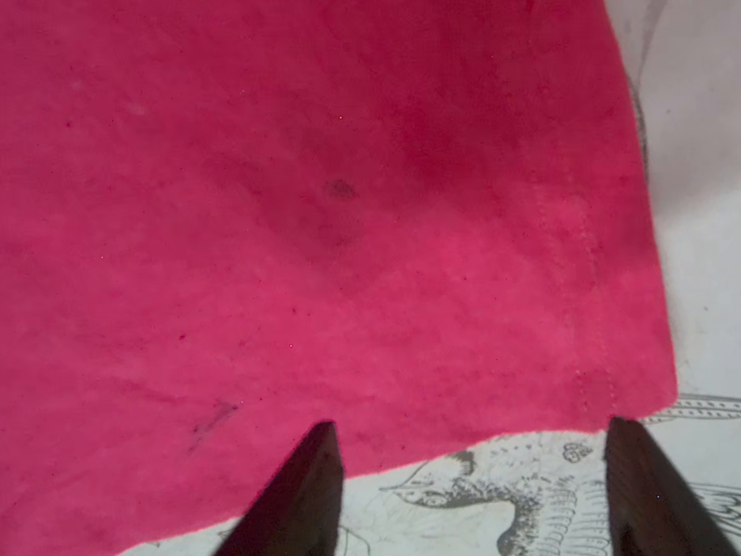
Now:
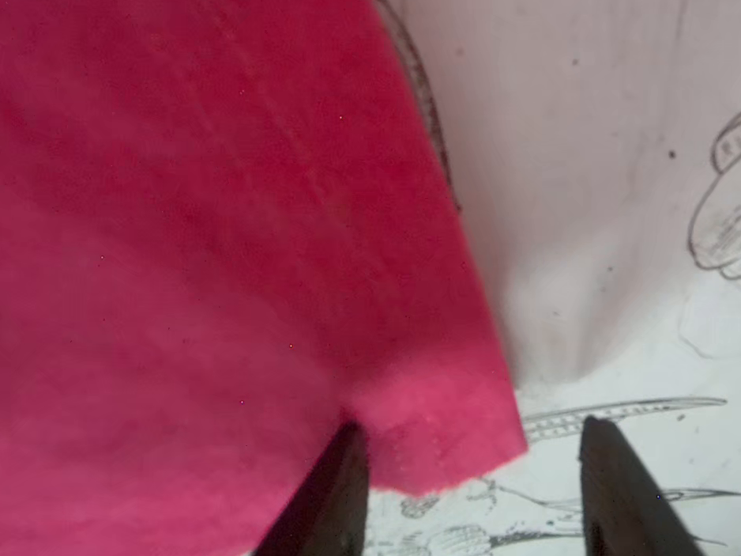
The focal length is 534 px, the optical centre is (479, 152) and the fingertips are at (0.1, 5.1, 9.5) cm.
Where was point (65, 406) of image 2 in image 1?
[389, 308]
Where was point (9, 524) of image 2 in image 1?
[330, 385]
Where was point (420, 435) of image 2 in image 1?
[600, 382]
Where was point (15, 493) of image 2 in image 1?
[342, 363]
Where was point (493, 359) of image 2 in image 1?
[662, 329]
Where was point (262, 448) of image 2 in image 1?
[487, 369]
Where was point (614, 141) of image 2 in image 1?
out of view
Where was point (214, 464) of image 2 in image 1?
[455, 372]
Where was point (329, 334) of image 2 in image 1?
[556, 287]
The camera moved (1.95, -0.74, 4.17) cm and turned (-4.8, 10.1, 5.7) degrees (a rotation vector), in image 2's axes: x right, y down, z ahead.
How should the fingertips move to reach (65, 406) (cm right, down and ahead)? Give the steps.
Same point in image 1: (389, 308)
Lens distortion: small
Corrected for the turn = (389, 308) rotated by (4.8, -10.1, -5.7) degrees = (306, 279)
Parallax in x = 306 − 65 = 241 px
Pixels from centre = 306 − 479 = -173 px
Depth = (focal length × move right − pixels from centre × move ahead) ÷ parallax = (534 × 1.95 − (-173) × 4.17) ÷ 241 = (1041.3 − (-721.41)) ÷ 241 = 1762.71 ÷ 241 = 7.3 cm
Right of the camera ≈ -5.7 cm
Down from the camera ≈ 3.2 cm
Offset = (right, down, depth) − fingertips = (-5.7, 3.2, 7.3) − (0.1, 5.1, 9.5) = (-5.8, -1.9, -2.2) cm
Between the fingers? no
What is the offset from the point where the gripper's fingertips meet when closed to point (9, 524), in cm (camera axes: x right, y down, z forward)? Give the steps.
Same point in image 1: (330, 385)
Lens distortion: small
Corrected for the turn = (330, 385) rotated by (4.8, -10.1, -5.7) degrees = (253, 365)
Parallax in x = 253 − 9 = 244 px
Pixels from centre = 253 − 479 = -226 px
Depth = (focal length × move right − pixels from centre × move ahead) ÷ parallax = (534 × 1.95 − (-226) × 4.17) ÷ 244 = (1041.3 − (-942.42)) ÷ 244 = 1983.72 ÷ 244 = 8.1 cm
Right of the camera ≈ -7.2 cm
Down from the camera ≈ 5.3 cm
Offset = (right, down, depth) − fingertips = (-7.2, 5.3, 8.1) − (0.1, 5.1, 9.5) = (-7.3, 0.2, -1.4) cm
Between the fingers? no
